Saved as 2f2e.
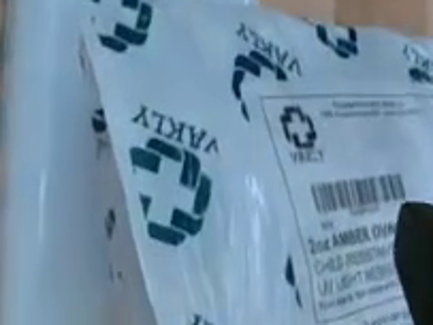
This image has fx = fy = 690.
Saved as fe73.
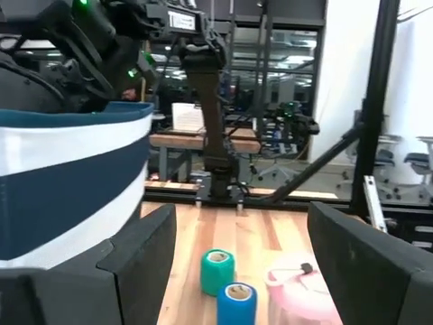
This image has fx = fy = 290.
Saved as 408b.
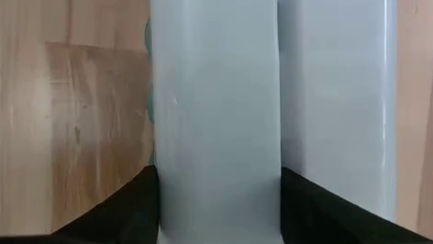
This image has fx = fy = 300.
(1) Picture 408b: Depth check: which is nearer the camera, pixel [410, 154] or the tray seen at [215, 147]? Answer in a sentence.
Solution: I'd say the tray seen at [215, 147].
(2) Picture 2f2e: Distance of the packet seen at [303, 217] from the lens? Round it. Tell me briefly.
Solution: Around 18 cm.
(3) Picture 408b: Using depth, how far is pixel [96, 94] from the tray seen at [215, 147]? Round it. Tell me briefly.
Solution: Estimated: 5 cm.
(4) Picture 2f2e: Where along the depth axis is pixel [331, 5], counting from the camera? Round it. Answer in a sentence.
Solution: Pixel [331, 5] sits about 30 cm away.
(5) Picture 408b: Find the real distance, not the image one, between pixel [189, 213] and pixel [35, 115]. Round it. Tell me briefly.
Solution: Estimated: 7 cm.
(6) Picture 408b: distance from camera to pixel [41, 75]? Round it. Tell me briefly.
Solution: Depth: 10 cm.
